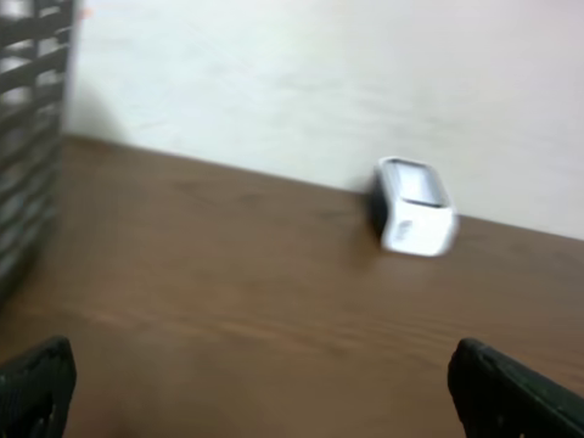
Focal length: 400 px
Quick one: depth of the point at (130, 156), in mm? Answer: Looks like 539 millimetres.
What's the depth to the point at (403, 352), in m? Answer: Depth: 0.368 metres.
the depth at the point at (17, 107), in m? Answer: 0.211 metres.
